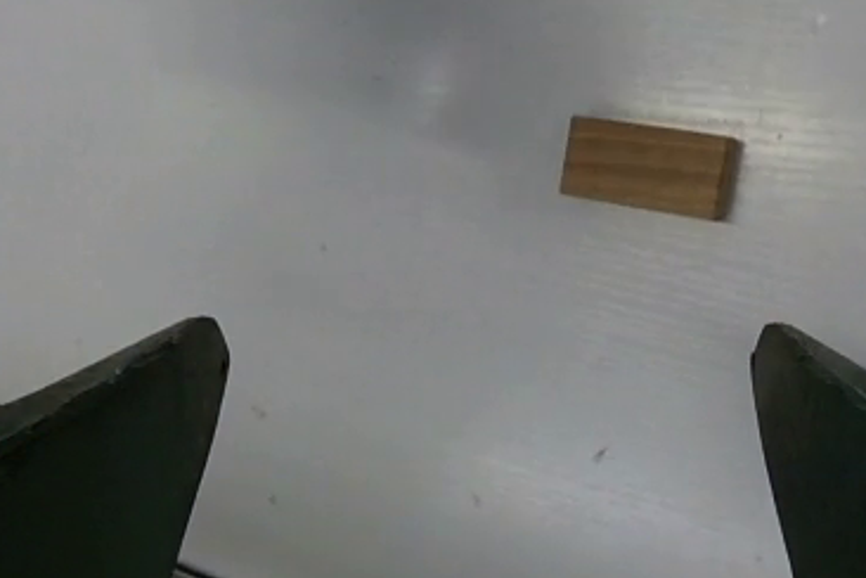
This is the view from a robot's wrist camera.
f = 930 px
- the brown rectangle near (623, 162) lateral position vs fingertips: Right: 4.2 centimeters
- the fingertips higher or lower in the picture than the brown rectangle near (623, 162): Lower
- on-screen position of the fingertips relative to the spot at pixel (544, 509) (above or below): Above
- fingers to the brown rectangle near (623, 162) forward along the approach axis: 15.4 centimeters
